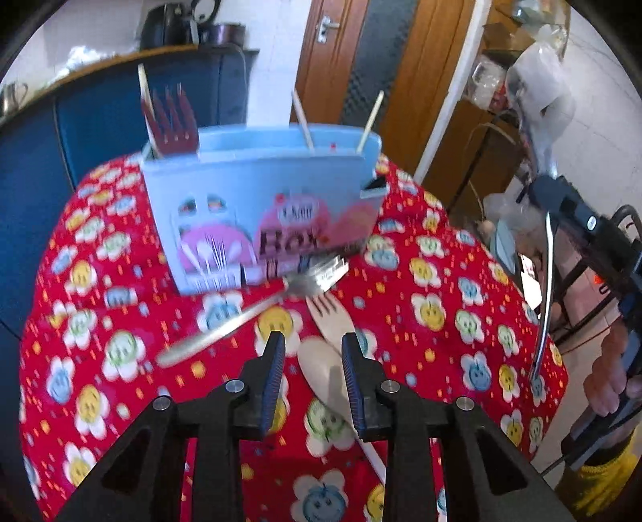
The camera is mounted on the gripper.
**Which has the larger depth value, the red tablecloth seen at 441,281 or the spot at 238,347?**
The red tablecloth seen at 441,281.

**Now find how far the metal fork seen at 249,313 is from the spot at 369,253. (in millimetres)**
135 mm.

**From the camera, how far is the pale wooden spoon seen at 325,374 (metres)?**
0.152 m.

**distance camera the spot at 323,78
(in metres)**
1.088 m.

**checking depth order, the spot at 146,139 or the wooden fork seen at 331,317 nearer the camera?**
The wooden fork seen at 331,317.

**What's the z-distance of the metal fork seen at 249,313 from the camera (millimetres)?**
179 mm.

